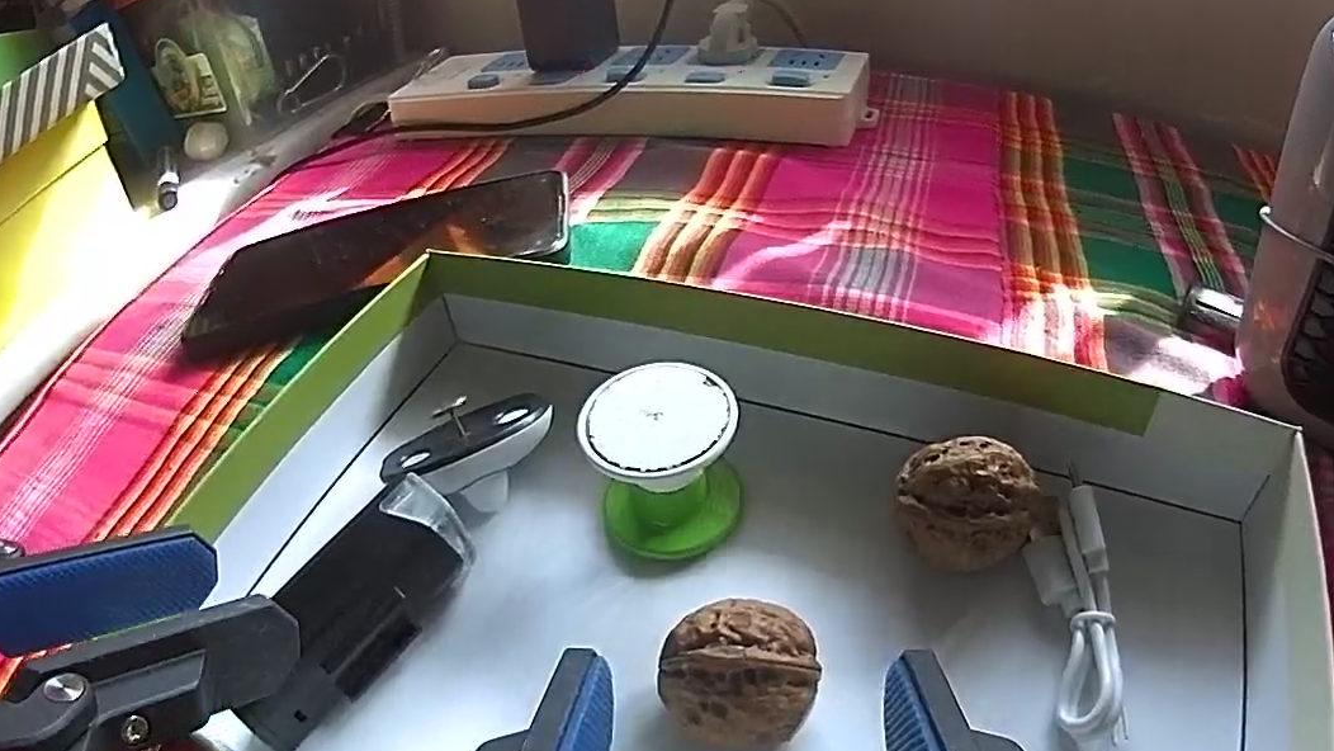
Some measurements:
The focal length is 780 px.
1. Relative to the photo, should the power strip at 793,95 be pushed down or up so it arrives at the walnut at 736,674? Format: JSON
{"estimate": "down"}
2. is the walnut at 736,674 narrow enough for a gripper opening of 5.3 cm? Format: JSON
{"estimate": true}
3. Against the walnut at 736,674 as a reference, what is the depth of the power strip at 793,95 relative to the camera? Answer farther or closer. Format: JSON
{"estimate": "farther"}
